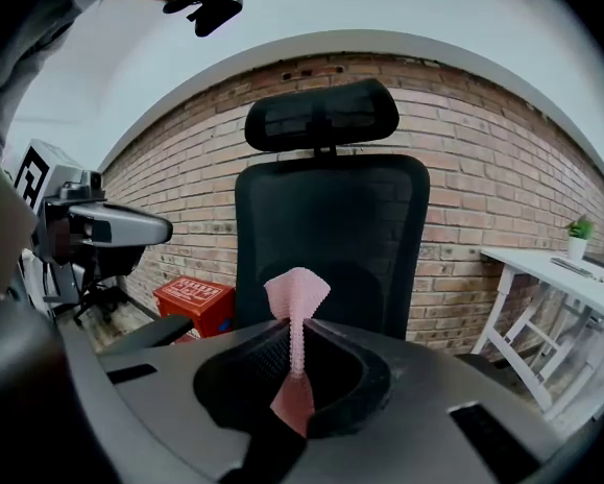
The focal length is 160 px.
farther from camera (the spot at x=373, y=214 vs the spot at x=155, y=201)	The spot at x=155, y=201.
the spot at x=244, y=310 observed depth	16 inches.
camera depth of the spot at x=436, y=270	18 inches.
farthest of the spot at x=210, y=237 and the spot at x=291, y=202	The spot at x=210, y=237.
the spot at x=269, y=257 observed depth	17 inches.
